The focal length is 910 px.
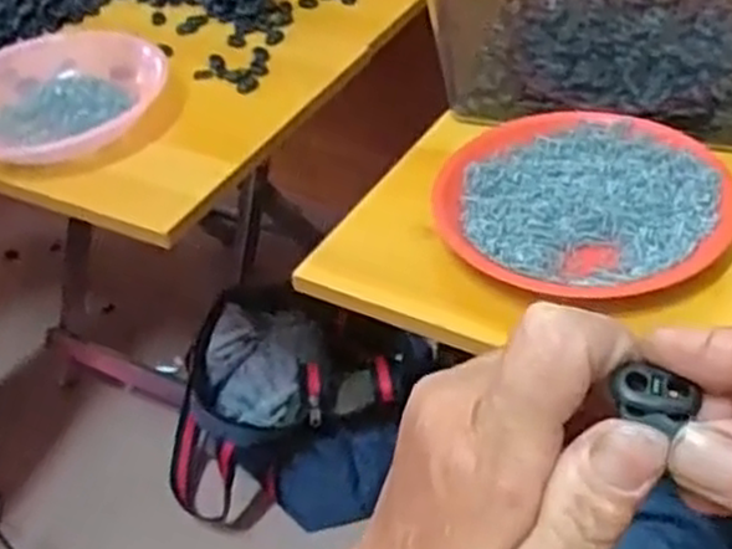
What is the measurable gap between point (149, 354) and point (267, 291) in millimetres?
351

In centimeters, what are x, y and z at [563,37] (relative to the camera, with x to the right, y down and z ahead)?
(16.6, -19.9, 75.8)

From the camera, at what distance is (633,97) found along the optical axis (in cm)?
67.4

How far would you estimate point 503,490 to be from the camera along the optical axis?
21.9 centimetres

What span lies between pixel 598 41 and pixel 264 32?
322 mm

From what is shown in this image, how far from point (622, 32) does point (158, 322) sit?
2.643 ft

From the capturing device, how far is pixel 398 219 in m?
0.654

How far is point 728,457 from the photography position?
0.210m

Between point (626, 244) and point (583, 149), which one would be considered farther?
point (583, 149)

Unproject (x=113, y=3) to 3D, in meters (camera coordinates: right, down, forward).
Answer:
(-0.265, -0.285, 0.957)

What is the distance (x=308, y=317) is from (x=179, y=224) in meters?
0.372

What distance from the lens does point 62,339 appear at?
4.084 feet

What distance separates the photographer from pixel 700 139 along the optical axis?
25.45 inches

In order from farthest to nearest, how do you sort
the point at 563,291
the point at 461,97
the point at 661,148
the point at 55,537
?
the point at 55,537 → the point at 461,97 → the point at 661,148 → the point at 563,291

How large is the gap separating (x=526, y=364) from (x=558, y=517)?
3.8cm

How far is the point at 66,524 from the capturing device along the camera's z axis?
108.4cm

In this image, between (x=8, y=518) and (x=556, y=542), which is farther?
(x=8, y=518)

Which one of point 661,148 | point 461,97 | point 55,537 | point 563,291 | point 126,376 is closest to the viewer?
point 563,291

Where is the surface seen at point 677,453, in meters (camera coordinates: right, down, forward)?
(0.074, 0.043, 0.214)

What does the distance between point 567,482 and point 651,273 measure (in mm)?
362

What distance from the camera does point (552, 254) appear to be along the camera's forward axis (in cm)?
58.3

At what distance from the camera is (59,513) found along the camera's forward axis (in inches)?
43.13

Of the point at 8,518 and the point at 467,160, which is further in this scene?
the point at 8,518
